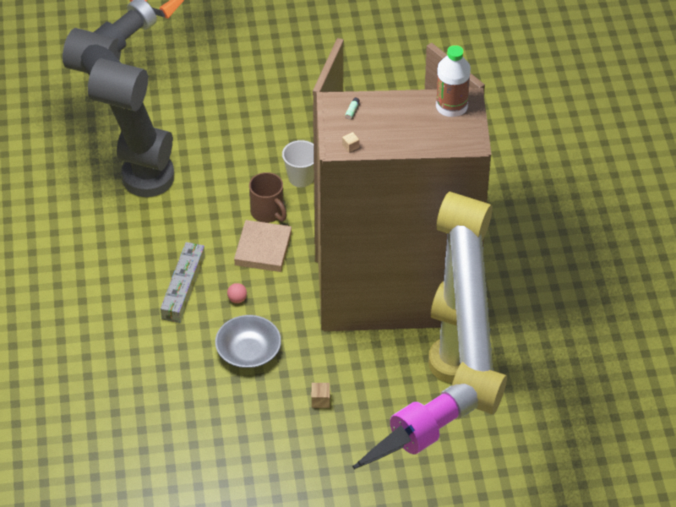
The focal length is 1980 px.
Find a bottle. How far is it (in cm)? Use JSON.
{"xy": [453, 83], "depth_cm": 383.5}
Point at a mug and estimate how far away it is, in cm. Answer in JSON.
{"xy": [267, 198], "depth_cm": 437.3}
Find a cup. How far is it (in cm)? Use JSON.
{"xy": [299, 162], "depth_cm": 452.7}
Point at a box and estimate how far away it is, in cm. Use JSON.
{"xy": [182, 282], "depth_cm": 427.4}
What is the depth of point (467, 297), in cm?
375.0
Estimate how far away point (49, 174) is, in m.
4.531
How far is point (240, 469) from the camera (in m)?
4.009
